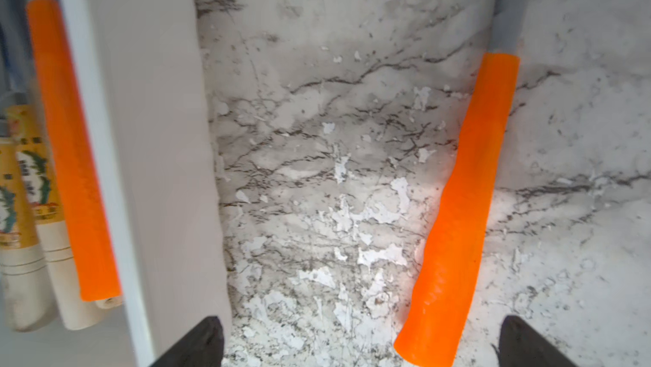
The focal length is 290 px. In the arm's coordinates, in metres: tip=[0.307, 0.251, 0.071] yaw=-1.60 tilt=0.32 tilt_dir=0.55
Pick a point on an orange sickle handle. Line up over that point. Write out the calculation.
Orange sickle handle: pixel (426, 341)
Going straight down, the gripper lands at: (376, 245)
Offset right in the image ≈ 0.028 m
Offset up in the image ≈ -0.037 m
Image right, in the arm's axes = (cos(yaw), sin(yaw)) = (cos(-1.60), sin(-1.60)) = (-0.029, -1.000)
Image up, in the arm's axes = (-sin(yaw), cos(yaw)) = (1.000, -0.029)
Move = offset right × image right + offset up × image up = 0.028 × (-0.029, -1.000) + (-0.037) × (1.000, -0.029) = (-0.038, -0.027) m
New position = tip + move = (0.307, 0.251) + (-0.038, -0.027) = (0.269, 0.224) m
Distance to move = √((-0.038)² + (-0.027)²) = 0.047 m
Lined up before moving (within 0.02 m)? 0.047 ≥ 0.02, so no
